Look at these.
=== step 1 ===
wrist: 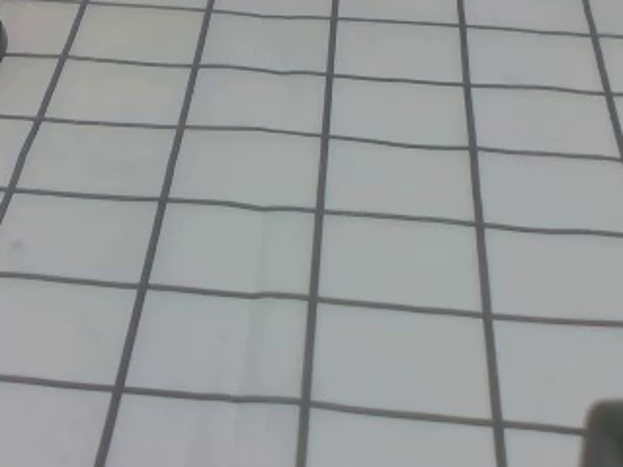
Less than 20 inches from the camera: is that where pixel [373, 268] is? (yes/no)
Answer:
Yes
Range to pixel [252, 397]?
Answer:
11.7 inches
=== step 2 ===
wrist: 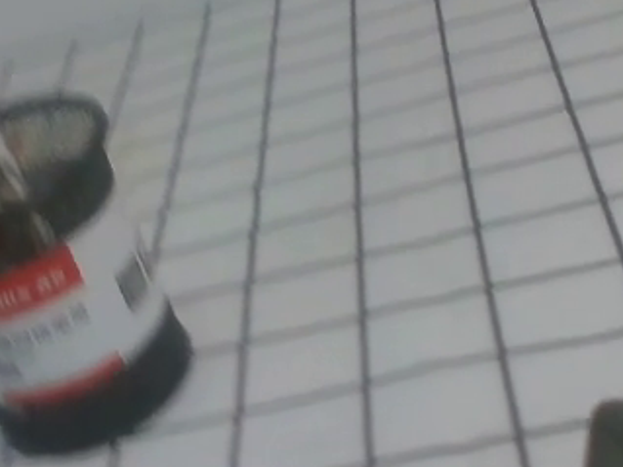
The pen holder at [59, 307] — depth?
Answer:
15.7 inches
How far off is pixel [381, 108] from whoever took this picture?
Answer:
22.9 inches
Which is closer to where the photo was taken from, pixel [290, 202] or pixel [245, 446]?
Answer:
Pixel [245, 446]
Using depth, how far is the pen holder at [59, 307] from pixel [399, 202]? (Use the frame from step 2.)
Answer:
6.6 inches
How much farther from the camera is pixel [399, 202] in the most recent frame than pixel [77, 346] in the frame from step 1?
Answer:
7.8 inches
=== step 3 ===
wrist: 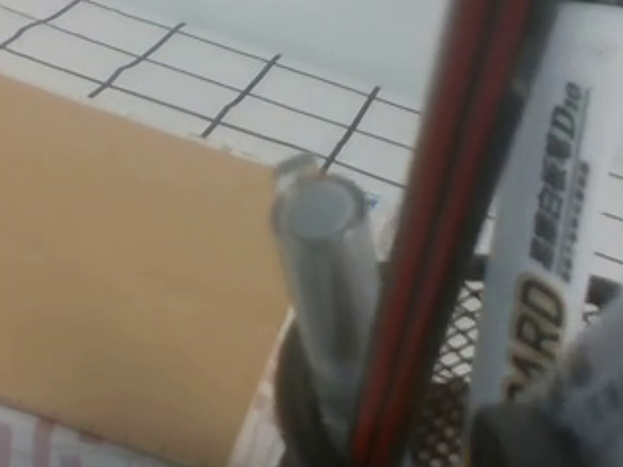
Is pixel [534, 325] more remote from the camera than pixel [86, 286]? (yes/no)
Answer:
No
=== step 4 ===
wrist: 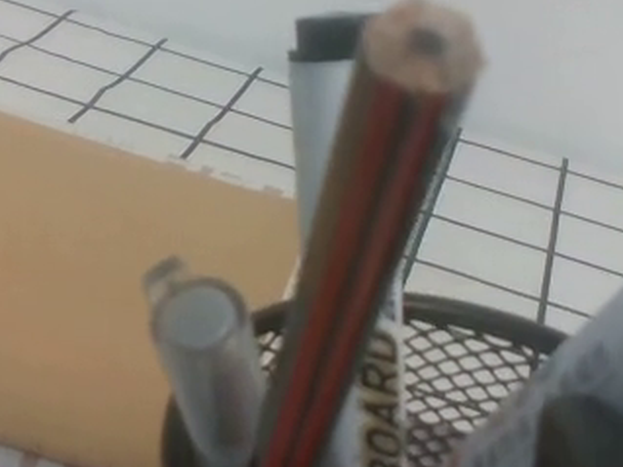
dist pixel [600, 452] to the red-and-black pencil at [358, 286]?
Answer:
1.0 inches
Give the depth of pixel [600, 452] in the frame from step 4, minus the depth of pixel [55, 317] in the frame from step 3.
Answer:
-7.1 inches
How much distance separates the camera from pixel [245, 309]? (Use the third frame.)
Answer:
12.0 inches
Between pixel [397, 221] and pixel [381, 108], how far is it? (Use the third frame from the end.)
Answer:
4.2 inches
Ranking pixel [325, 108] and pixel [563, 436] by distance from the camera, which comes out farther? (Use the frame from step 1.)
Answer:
Pixel [325, 108]
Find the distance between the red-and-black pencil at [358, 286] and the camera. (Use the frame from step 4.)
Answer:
4.1 inches
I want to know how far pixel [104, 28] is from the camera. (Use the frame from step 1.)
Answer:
17.1 inches
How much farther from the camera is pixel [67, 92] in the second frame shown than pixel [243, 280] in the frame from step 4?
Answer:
15.6 inches
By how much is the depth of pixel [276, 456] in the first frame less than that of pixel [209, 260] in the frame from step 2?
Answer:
9.0 inches
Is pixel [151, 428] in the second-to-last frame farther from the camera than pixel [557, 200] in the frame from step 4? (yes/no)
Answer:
No
